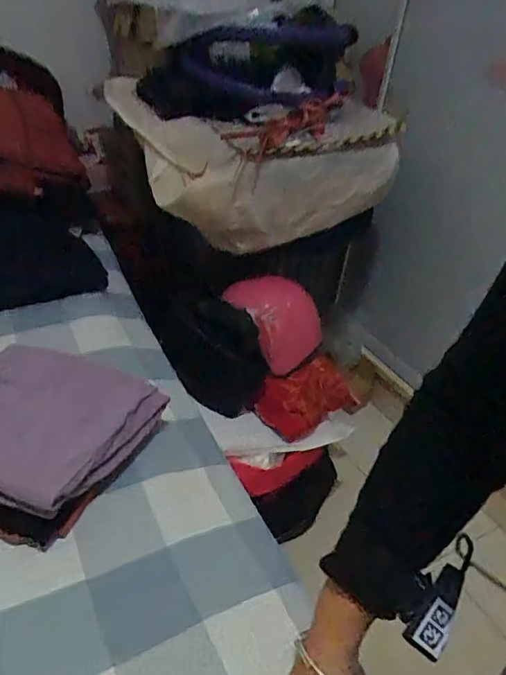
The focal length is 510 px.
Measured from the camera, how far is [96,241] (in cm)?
129.5

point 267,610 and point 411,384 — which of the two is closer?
point 267,610

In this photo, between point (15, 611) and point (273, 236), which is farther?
point (273, 236)

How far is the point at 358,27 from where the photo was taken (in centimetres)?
110.2

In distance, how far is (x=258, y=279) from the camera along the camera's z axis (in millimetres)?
1143

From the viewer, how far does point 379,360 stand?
1.525 m

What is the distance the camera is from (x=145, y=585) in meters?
0.592

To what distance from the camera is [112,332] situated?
1041 mm

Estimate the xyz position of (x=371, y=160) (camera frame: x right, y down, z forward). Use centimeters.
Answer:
(25.4, -37.8, 108.9)

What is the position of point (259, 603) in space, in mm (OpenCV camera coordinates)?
(7, 301, 577)

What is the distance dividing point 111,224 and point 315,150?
0.543m

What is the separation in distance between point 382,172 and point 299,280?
30.3cm

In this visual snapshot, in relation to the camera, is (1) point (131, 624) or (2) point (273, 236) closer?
(1) point (131, 624)

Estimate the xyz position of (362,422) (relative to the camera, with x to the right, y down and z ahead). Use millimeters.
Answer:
(321, 248, 1491)

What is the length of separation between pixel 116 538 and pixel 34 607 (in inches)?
4.20

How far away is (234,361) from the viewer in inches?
40.18

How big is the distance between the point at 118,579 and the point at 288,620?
0.650ft

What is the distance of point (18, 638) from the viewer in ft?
1.739

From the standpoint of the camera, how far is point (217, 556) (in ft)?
2.072

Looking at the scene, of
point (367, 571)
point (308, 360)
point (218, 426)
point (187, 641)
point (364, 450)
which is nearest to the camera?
point (367, 571)

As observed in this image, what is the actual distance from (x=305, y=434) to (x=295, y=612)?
21.19 inches

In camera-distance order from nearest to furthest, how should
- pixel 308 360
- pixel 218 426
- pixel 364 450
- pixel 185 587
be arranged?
pixel 185 587
pixel 218 426
pixel 308 360
pixel 364 450

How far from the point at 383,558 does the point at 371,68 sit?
1115mm
